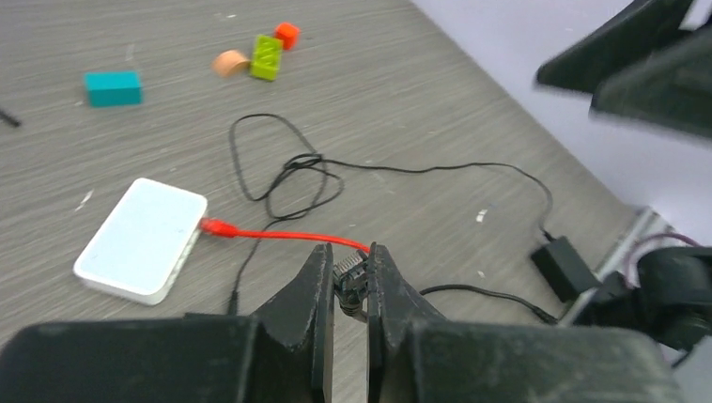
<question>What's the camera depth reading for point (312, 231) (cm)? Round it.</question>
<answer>43</answer>
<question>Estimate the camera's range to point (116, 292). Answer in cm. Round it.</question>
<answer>32</answer>
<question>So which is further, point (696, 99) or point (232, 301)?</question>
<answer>point (232, 301)</answer>
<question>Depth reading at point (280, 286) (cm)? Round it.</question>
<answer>39</answer>
